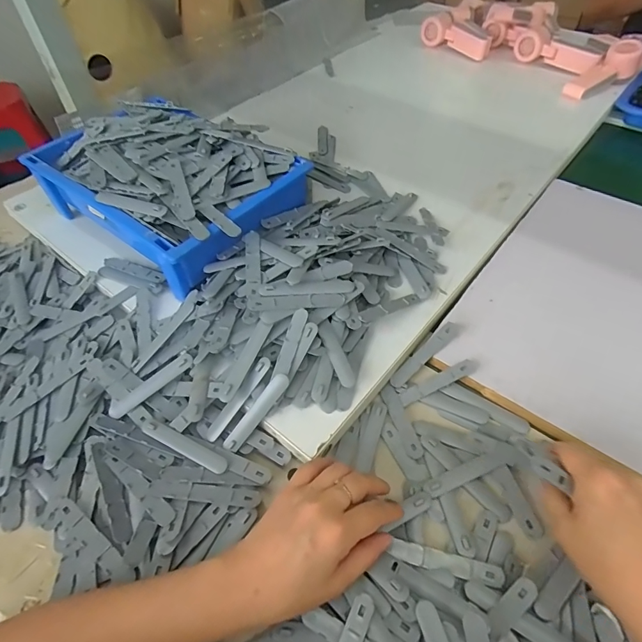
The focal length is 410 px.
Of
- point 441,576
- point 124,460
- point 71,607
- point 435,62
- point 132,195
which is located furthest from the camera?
point 435,62

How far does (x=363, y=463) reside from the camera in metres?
0.379

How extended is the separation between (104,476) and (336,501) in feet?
0.711

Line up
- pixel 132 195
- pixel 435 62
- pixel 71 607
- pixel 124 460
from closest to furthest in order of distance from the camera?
pixel 71 607, pixel 124 460, pixel 132 195, pixel 435 62

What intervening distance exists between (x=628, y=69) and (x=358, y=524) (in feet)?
3.018

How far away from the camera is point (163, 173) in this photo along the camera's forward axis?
1.472 feet

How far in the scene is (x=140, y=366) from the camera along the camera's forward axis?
0.416 meters

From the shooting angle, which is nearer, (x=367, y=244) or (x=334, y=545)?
(x=334, y=545)

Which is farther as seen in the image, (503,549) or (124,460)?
(124,460)

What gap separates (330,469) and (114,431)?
212mm

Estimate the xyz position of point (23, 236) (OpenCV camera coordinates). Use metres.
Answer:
(-0.417, -0.119, 0.574)

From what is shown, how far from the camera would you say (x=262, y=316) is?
0.393 m

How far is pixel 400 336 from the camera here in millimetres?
428

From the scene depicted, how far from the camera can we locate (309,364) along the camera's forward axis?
1.292ft

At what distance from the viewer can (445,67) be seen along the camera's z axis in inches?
33.76

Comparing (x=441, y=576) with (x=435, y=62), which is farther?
(x=435, y=62)

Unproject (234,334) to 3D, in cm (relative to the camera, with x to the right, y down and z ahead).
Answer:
(-8.4, 1.3, 39.6)

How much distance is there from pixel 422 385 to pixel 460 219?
0.822 feet

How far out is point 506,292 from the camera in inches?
19.02

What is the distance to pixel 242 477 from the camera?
14.41 inches

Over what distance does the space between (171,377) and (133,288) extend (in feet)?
0.440

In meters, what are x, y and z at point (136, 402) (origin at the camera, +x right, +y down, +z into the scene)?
(-0.181, 0.080, 0.401)

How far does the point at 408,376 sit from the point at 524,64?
0.787m
